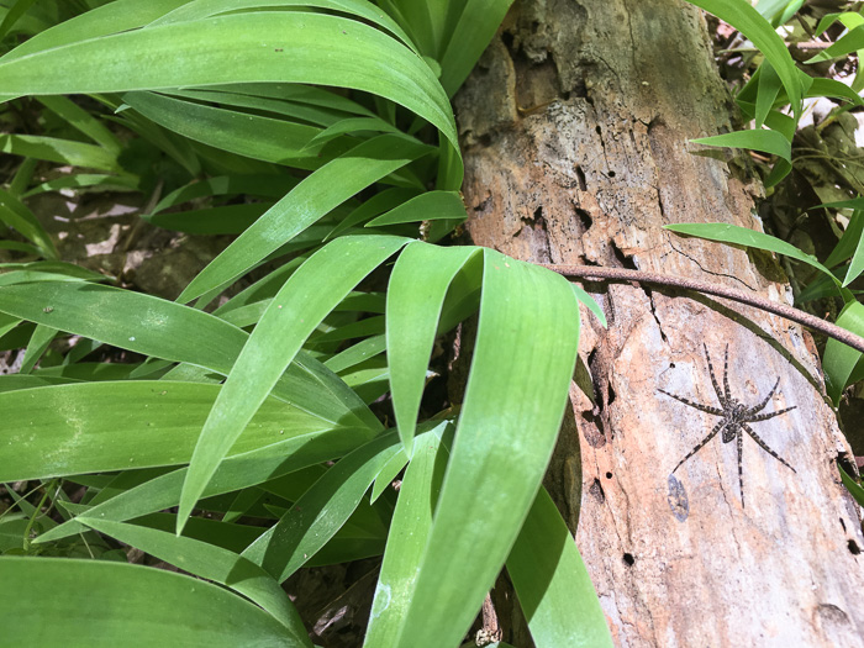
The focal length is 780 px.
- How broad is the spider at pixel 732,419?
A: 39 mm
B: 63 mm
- B
